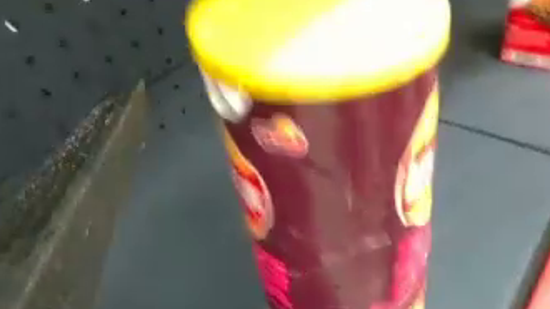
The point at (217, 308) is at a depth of 31.9 centimetres.
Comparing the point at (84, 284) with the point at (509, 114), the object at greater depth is the point at (509, 114).
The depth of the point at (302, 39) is 16.0 centimetres.
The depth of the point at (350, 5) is 17.1 centimetres.
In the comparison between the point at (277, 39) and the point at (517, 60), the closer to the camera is the point at (277, 39).
